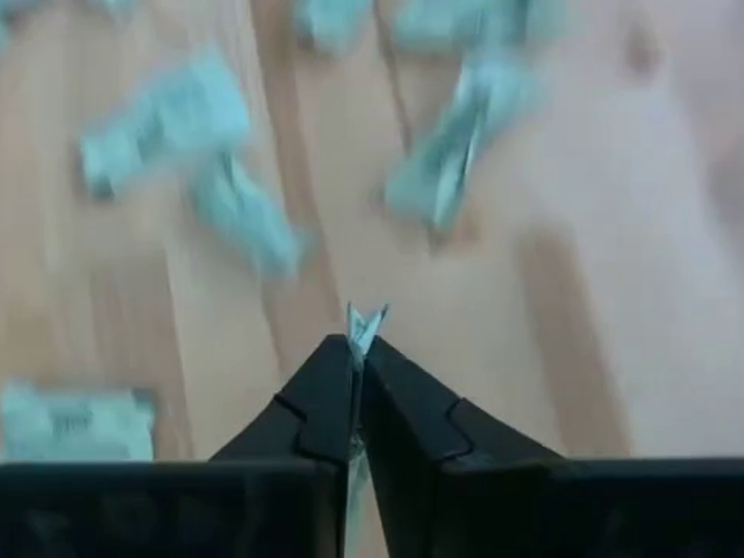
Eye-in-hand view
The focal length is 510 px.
How long does the pale green sachet at (x=183, y=121) measure from end to end in m?
0.059
